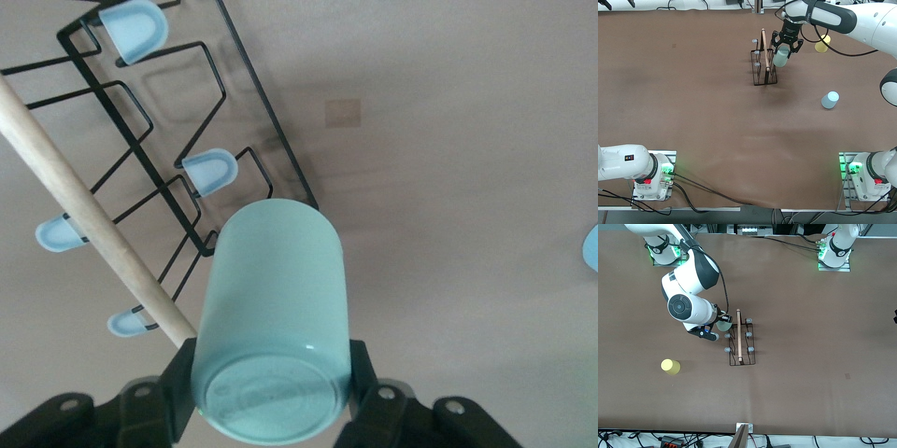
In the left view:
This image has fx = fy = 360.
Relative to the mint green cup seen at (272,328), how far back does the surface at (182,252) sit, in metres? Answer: 0.262
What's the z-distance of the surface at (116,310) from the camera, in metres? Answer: 0.431
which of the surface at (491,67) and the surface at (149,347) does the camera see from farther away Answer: surface at (149,347)
